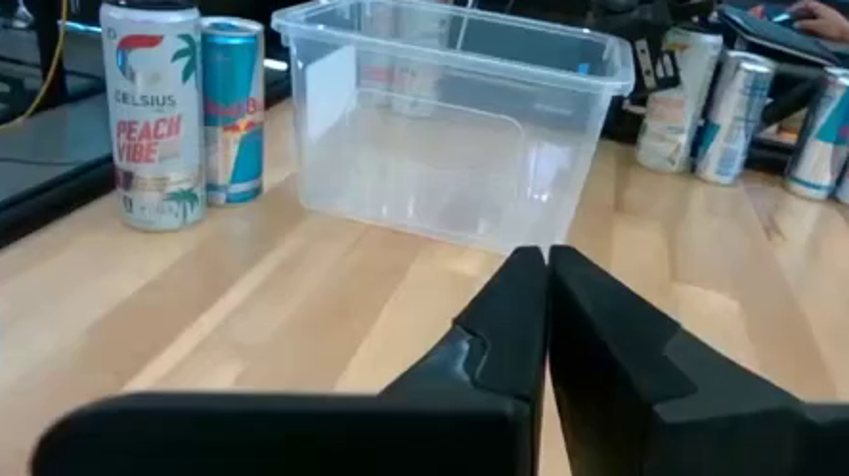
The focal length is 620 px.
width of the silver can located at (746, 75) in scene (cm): 5
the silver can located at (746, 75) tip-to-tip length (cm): 13
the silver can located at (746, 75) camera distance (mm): 622
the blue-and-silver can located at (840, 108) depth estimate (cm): 63
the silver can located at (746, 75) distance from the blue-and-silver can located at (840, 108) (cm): 10
